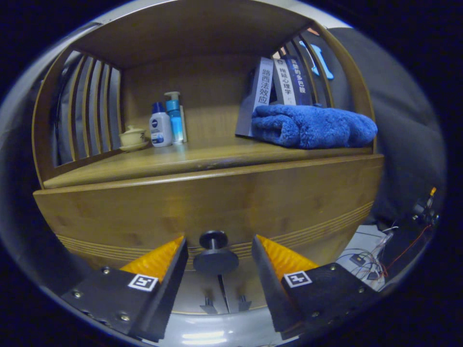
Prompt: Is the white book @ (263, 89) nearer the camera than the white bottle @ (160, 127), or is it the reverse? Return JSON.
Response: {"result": "white book"}

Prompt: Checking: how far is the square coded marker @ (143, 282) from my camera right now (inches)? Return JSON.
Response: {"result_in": 2}

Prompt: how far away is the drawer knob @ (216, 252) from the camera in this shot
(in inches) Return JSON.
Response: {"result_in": 4}

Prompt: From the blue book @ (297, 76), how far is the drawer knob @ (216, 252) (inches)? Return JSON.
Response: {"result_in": 17}

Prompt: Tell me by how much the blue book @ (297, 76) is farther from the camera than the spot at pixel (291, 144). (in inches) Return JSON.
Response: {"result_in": 5}

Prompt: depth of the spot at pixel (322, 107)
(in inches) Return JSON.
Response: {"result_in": 11}

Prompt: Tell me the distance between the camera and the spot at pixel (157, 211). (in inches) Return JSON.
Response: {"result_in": 5}

